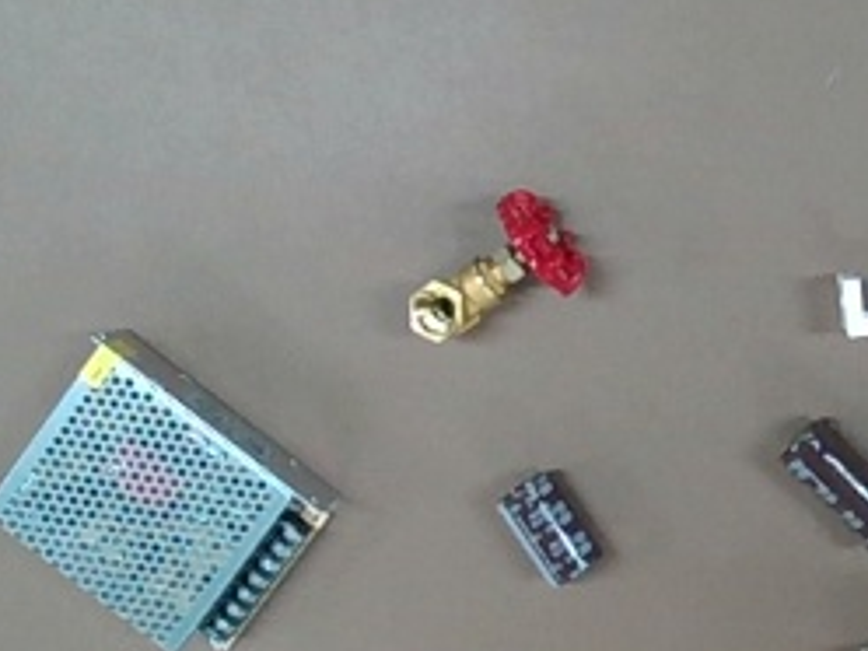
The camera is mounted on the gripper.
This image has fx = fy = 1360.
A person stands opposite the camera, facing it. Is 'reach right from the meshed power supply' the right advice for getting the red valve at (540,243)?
no
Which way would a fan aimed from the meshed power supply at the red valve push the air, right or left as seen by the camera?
right
